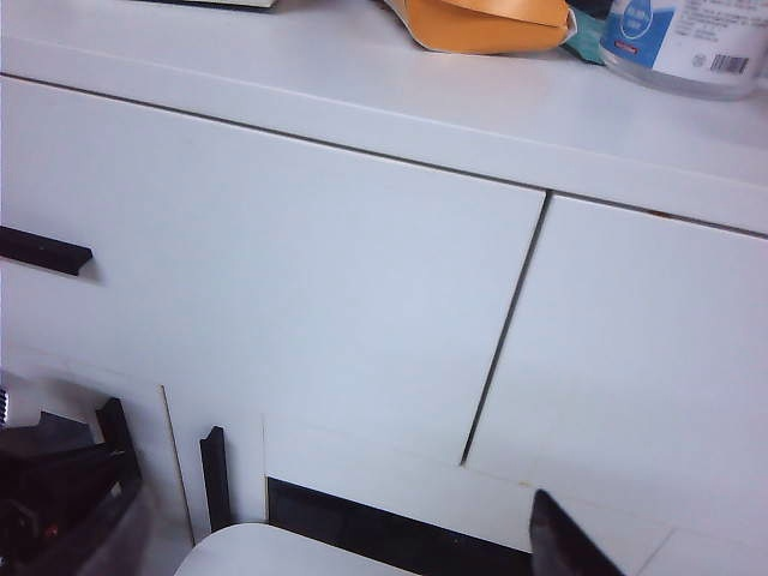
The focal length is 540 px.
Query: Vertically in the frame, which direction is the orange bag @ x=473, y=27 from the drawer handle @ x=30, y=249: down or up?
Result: up
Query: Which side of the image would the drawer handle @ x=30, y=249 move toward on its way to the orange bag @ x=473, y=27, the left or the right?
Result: right
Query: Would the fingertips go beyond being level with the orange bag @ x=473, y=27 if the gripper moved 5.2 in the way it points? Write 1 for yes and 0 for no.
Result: 0
